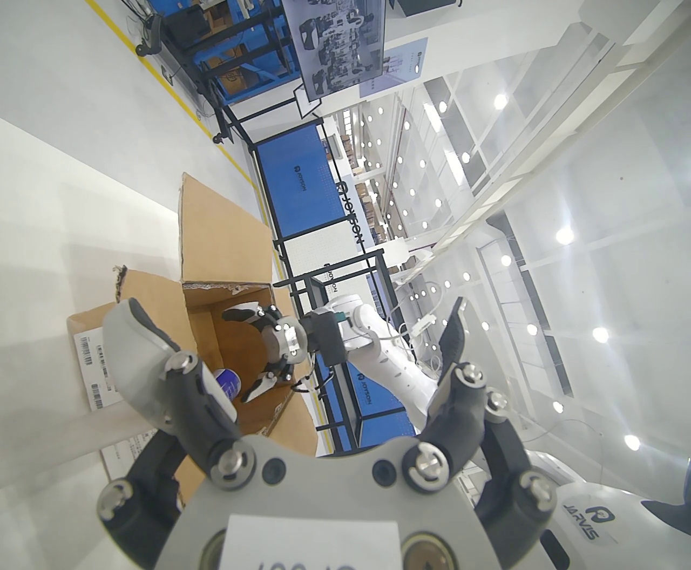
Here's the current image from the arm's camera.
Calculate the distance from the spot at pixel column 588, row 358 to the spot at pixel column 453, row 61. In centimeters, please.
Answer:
That's roughly 483.3 cm.
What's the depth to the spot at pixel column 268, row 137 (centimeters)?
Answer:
It's 364.5 cm away.
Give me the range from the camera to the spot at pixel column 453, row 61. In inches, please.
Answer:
I'd estimate 124.2 in.
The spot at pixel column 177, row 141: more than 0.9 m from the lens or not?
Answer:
yes
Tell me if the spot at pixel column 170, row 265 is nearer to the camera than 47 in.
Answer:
yes
